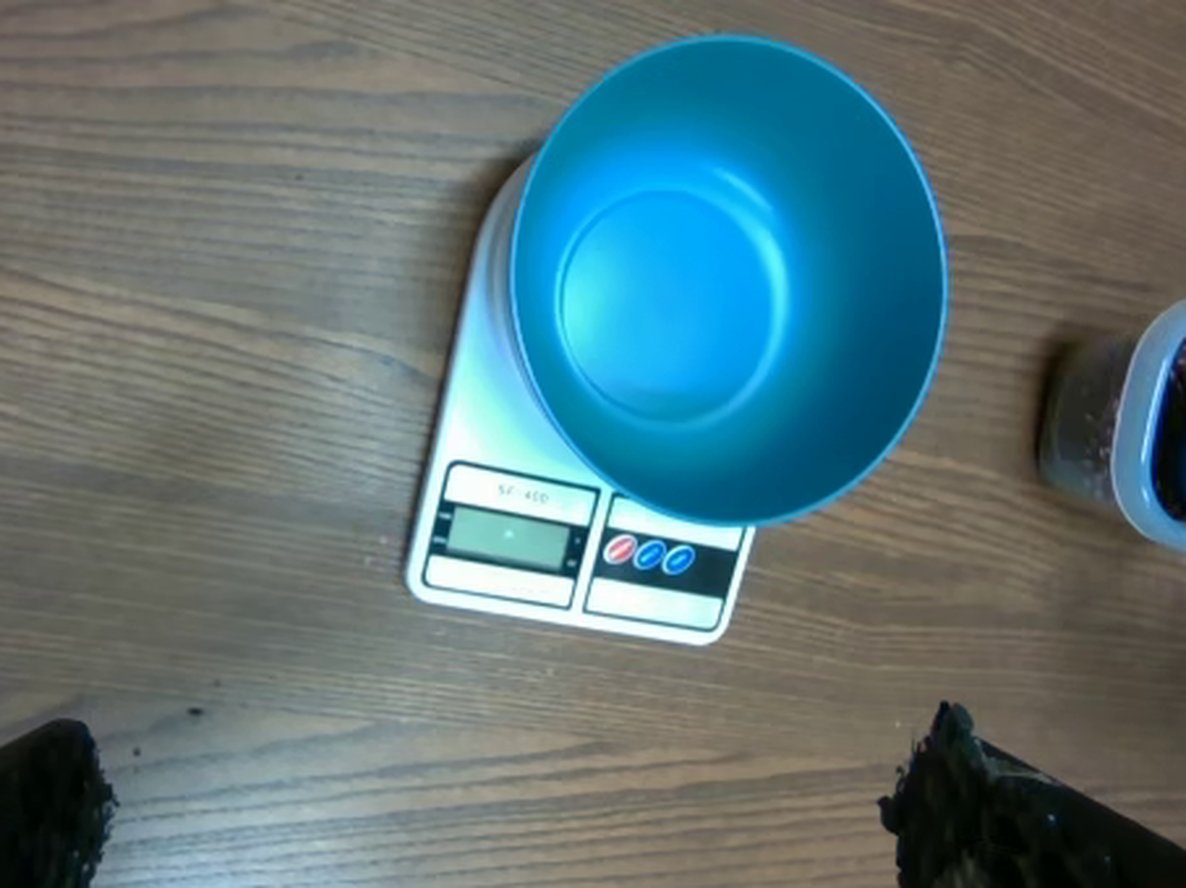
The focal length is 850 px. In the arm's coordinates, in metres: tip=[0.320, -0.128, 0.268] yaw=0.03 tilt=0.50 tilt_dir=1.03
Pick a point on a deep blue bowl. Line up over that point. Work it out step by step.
Deep blue bowl: at (732, 272)
Where the gripper would land: (334, 526)
Error right in the image ~ 0.164 m
Error up in the image ~ 0.109 m
Image right, in the arm's axes = (cos(yaw), sin(yaw)) = (cos(0.03), sin(0.03)) = (1.000, 0.030)
Image up, in the arm's axes = (-sin(yaw), cos(yaw)) = (-0.030, 1.000)
Move = error right * image right + error up * image up = 0.164 * (1.000, 0.030) + 0.109 * (-0.030, 1.000) = (0.161, 0.114) m
Goal = tip + move = (0.320, -0.128) + (0.161, 0.114) = (0.481, -0.014) m
Distance to move = sqrt(0.161**2 + 0.114**2) = 0.197 m
Lined up to begin with (within 0.02 m)? 0.197 >= 0.02, so no
